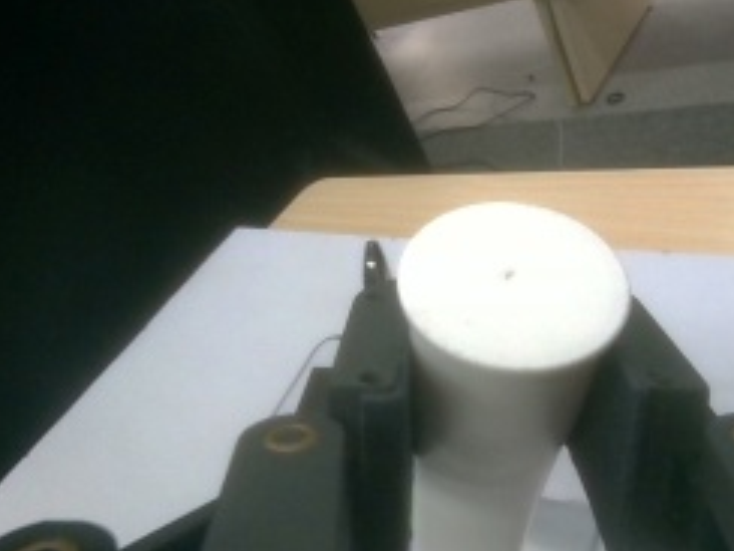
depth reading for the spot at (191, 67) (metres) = 1.38
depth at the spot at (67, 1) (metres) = 1.23
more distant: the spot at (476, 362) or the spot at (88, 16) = spot at (88, 16)
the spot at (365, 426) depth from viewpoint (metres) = 0.07
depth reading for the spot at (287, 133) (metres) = 1.53
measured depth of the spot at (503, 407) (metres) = 0.08
